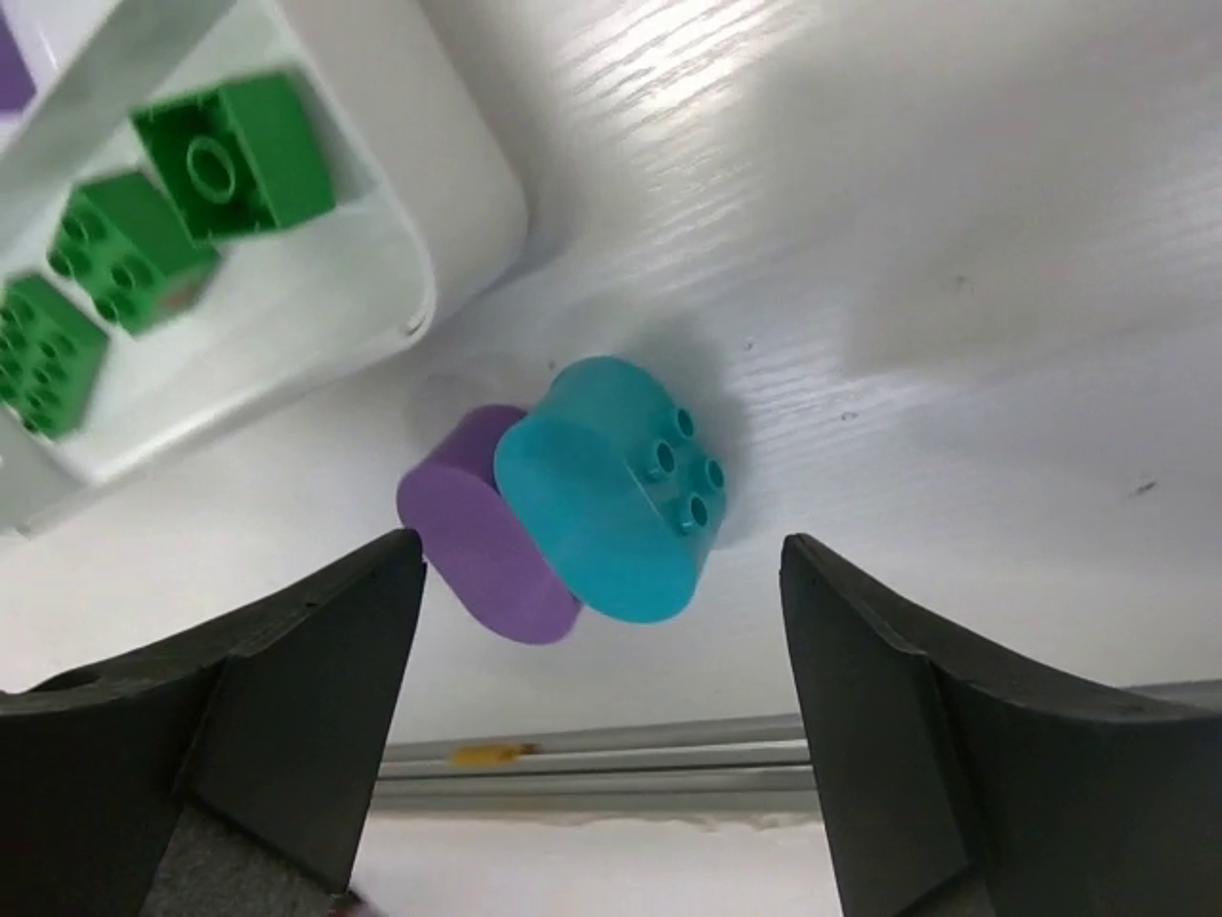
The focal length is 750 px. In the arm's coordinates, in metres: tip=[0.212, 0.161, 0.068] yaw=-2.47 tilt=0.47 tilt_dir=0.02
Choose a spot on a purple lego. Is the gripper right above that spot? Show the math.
Purple lego: at (478, 543)
Spot straight below the gripper: (653, 467)
Offset right in the picture ~ -0.047 m
Offset up in the picture ~ -0.032 m
Picture right, in the arm's axes = (cos(yaw), sin(yaw)) = (cos(-2.47), sin(-2.47)) = (-0.783, -0.622)
Picture up, in the arm's axes = (-sin(yaw), cos(yaw)) = (0.622, -0.783)
Move = offset right * picture right + offset up * picture up = -0.047 * (-0.783, -0.622) + (-0.032) * (0.622, -0.783) = (0.017, 0.054) m
New position = tip + move = (0.212, 0.161) + (0.017, 0.054) = (0.229, 0.215) m
Length of the move = sqrt(0.017**2 + 0.054**2) = 0.057 m
Lined up (within 0.02 m)? 0.057 >= 0.02, so no
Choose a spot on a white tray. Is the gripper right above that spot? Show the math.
White tray: at (308, 304)
Spot straight below the gripper: (653, 467)
Offset right in the picture ~ -0.112 m
Offset up in the picture ~ 0.017 m
Picture right, in the arm's axes = (cos(yaw), sin(yaw)) = (cos(-2.47), sin(-2.47)) = (-0.783, -0.622)
Picture up, in the arm's axes = (-sin(yaw), cos(yaw)) = (0.622, -0.783)
Move = offset right * picture right + offset up * picture up = -0.112 * (-0.783, -0.622) + 0.017 * (0.622, -0.783) = (0.098, 0.056) m
New position = tip + move = (0.212, 0.161) + (0.098, 0.056) = (0.310, 0.217) m
Length of the move = sqrt(0.098**2 + 0.056**2) = 0.113 m
Lined up (within 0.02 m)? 0.113 >= 0.02, so no
